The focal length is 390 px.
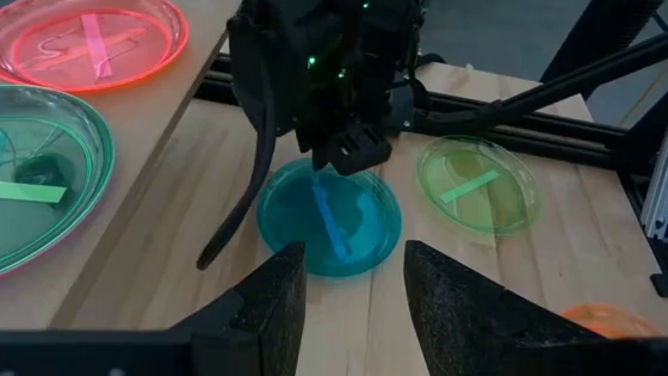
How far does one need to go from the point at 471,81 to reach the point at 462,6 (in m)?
2.20

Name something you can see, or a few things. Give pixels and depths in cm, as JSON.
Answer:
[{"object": "blue plate", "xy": [327, 215], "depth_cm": 42.6}]

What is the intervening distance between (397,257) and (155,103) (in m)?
0.27

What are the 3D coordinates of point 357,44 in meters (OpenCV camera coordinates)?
(0.019, -0.119, 0.324)

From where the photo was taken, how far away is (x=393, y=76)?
1.577ft

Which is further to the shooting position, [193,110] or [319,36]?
[193,110]

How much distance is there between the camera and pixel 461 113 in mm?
519

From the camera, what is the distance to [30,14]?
0.33 m

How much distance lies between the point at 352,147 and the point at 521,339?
301 mm

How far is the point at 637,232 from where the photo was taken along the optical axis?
47.5 cm

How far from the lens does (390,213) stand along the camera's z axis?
0.44m

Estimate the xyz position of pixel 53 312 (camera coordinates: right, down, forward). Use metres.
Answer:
(-0.142, 0.063, 0.189)

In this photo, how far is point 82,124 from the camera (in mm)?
255

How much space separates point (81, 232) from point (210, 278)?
0.16m

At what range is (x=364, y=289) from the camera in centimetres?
37.8

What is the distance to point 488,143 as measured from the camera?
536 millimetres

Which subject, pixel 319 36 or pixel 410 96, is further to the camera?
pixel 410 96

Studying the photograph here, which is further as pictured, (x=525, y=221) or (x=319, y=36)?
(x=525, y=221)
